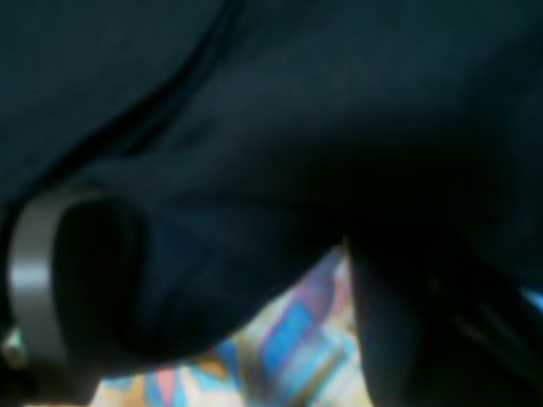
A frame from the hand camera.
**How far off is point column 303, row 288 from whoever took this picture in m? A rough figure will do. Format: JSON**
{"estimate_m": 0.11}

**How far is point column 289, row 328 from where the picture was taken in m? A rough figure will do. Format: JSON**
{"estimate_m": 0.12}

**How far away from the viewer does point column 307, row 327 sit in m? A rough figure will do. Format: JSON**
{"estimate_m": 0.12}

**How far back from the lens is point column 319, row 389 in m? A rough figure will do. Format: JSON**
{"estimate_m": 0.12}

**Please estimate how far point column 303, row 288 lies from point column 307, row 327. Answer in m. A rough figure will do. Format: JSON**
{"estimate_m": 0.01}

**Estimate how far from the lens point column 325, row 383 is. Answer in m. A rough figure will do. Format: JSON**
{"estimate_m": 0.12}

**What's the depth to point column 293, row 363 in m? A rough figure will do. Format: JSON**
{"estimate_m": 0.12}

